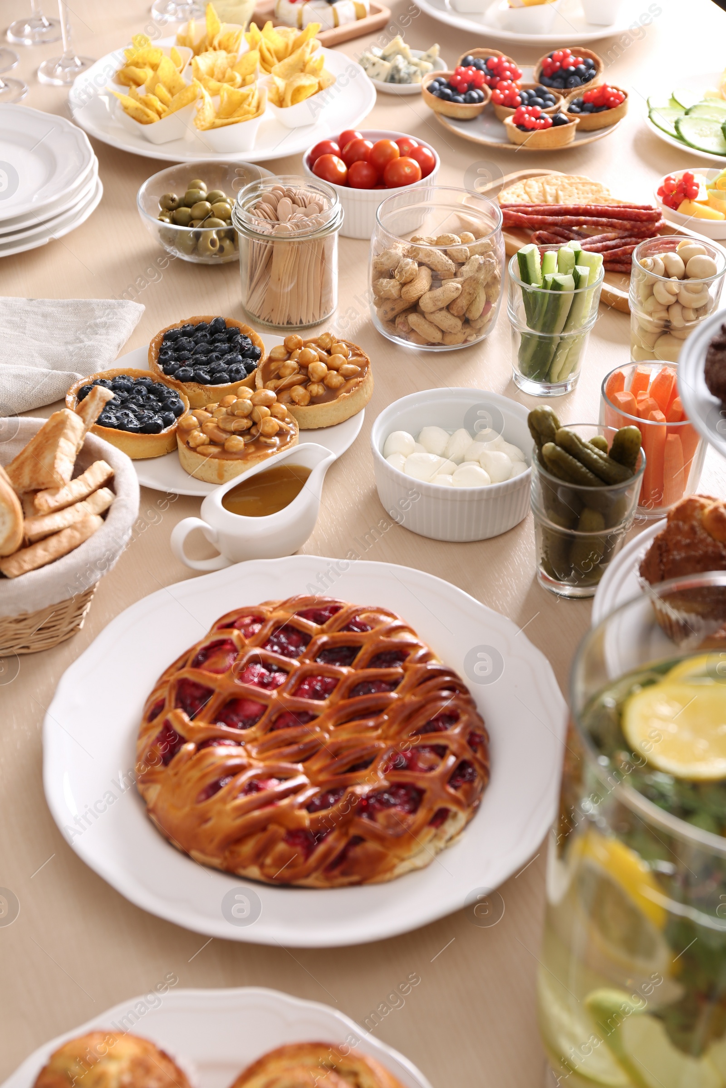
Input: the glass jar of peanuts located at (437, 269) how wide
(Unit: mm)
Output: About 105 mm
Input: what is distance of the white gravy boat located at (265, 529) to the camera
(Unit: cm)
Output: About 94.9 cm
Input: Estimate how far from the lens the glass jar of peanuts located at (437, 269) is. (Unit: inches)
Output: About 44.3 in
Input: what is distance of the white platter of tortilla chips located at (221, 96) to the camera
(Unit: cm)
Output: About 131.9 cm
